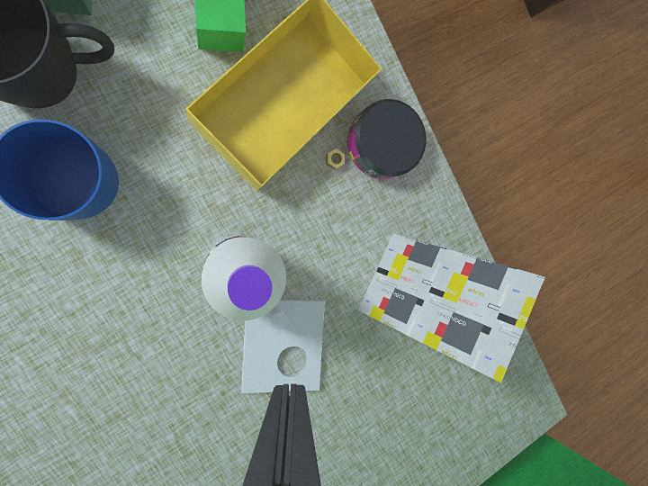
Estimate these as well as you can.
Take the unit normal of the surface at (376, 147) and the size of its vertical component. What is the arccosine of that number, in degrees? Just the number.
0
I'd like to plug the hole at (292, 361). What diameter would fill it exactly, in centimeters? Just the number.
3.5
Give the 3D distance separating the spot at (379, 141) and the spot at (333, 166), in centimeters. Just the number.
5.7
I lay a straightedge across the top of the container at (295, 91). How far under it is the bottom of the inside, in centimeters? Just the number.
4.7
